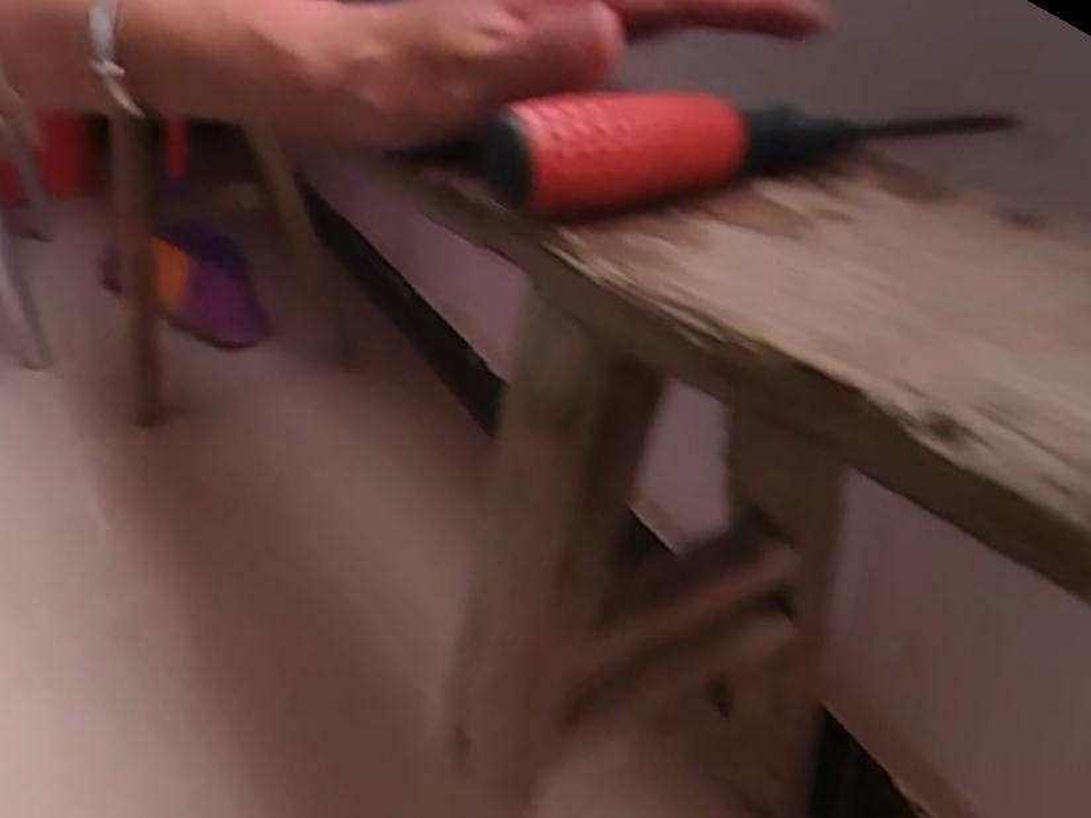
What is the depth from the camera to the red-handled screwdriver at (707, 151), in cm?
24.7
